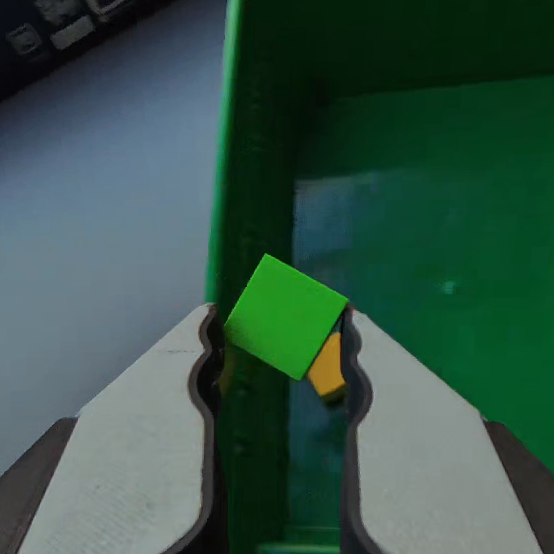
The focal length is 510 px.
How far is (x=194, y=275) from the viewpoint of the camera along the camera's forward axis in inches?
12.70

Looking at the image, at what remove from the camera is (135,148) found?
1.209ft

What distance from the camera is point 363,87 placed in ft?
1.12

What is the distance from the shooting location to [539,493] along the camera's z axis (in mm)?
74

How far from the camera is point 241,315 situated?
5.24 inches

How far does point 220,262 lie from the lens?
0.674ft

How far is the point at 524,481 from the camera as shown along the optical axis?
0.08 meters

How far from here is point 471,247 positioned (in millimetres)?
294
